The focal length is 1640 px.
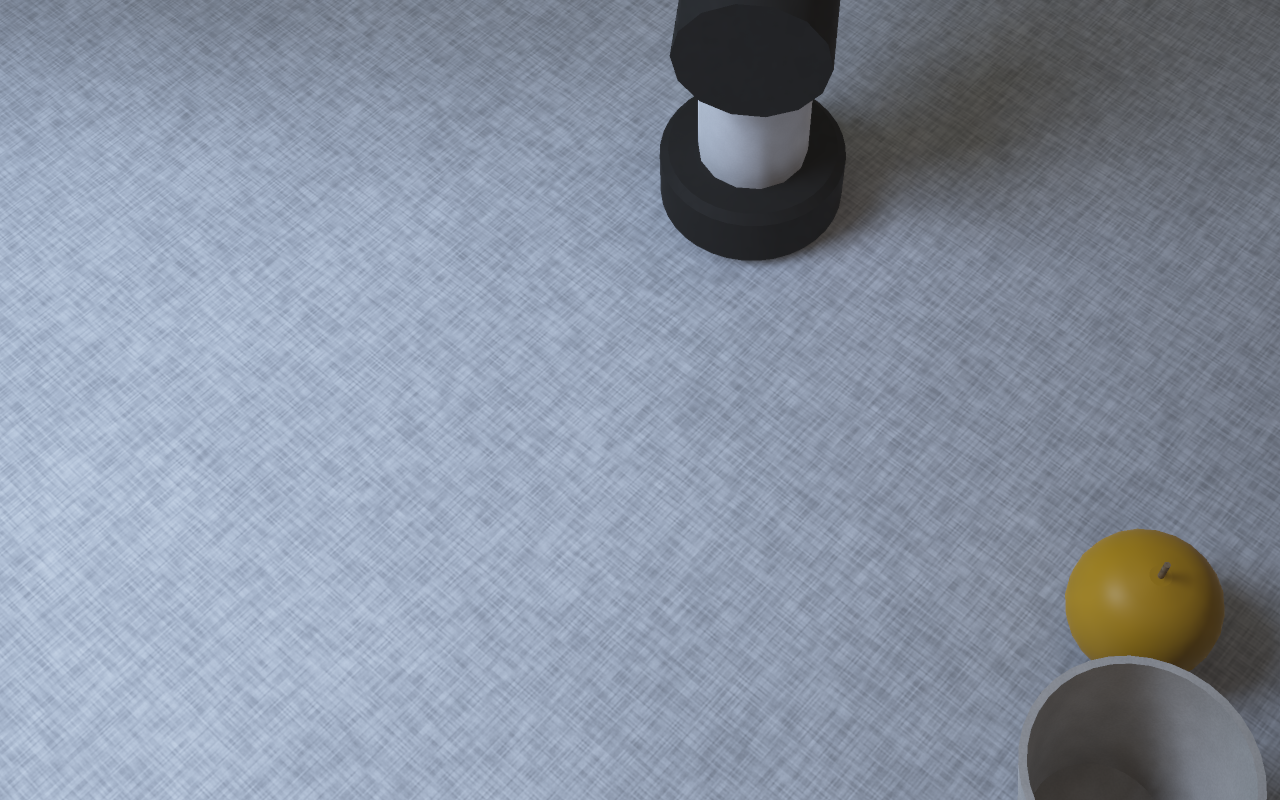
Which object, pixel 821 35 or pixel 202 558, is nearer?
pixel 821 35

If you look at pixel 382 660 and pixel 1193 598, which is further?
pixel 382 660

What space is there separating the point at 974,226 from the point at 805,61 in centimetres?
16.1

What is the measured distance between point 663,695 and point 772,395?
0.149 meters

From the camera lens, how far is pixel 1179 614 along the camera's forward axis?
24.38 inches

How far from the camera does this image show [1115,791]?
0.634 m

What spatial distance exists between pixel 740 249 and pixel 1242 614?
0.270 metres

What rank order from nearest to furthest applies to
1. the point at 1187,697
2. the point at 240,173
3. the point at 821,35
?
the point at 1187,697 → the point at 821,35 → the point at 240,173

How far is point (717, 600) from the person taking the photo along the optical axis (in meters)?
0.684

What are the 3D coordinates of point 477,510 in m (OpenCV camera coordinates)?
(-0.070, 0.048, 0.709)

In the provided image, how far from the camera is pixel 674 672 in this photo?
2.194 feet

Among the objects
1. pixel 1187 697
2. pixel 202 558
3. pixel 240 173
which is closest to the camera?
pixel 1187 697

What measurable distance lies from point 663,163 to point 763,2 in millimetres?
140

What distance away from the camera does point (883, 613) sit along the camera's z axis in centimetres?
67.9

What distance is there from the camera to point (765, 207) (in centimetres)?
74.4

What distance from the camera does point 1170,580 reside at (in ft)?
2.044

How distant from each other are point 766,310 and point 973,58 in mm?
188

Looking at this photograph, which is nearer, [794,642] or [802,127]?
[794,642]

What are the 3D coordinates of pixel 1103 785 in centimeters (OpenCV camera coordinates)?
(18.0, 15.0, 63.6)

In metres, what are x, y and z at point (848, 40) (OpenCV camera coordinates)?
(0.107, -0.185, 0.840)

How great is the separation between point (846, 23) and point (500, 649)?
38.0 centimetres

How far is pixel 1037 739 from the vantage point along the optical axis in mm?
595

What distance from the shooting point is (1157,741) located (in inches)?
24.12
